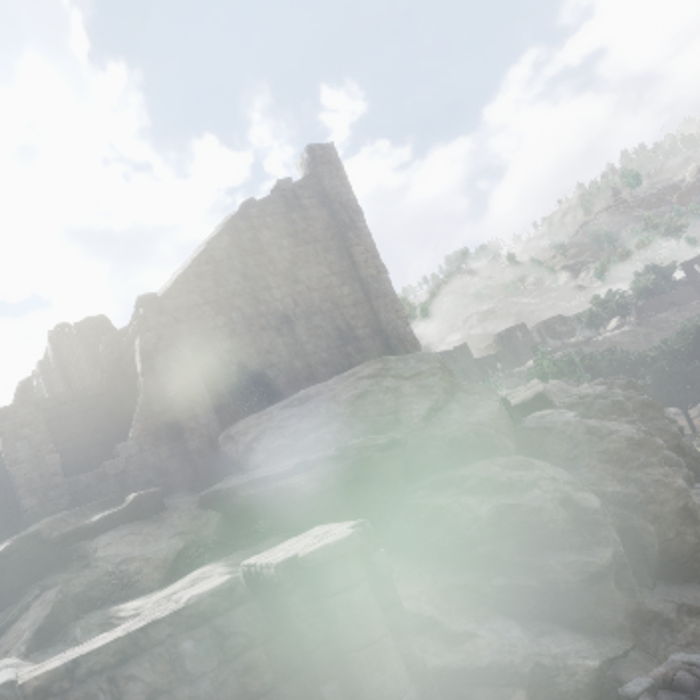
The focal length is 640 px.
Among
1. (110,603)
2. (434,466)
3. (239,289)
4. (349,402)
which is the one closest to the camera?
(110,603)

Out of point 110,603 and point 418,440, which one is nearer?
point 110,603

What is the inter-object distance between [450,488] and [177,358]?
33.0 ft

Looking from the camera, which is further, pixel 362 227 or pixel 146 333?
pixel 362 227

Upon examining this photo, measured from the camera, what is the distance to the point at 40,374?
36.5 meters

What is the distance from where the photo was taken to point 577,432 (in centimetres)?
1835

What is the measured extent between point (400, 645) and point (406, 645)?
0.25ft

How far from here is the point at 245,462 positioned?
18154 mm

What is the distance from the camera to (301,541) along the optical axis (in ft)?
24.9

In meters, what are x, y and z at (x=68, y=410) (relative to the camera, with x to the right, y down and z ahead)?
(-10.92, 2.34, 23.04)

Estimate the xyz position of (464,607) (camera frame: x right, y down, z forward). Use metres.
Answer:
(2.24, 5.29, 13.16)

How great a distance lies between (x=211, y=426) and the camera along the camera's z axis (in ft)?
66.9

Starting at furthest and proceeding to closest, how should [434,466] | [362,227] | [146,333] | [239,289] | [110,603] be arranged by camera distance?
[362,227]
[239,289]
[146,333]
[434,466]
[110,603]

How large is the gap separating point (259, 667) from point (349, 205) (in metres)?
22.4

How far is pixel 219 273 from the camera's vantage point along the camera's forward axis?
23.0 m

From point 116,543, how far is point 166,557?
4.76 feet

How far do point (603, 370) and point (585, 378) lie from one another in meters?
3.86

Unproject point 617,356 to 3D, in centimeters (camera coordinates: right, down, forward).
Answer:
(2960, 128, 7958)

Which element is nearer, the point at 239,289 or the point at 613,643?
the point at 613,643

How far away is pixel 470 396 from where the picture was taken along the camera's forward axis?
62.0 feet

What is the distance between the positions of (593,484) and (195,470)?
37.0 feet

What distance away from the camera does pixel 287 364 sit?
23.2 metres

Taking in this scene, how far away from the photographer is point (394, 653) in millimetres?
6865
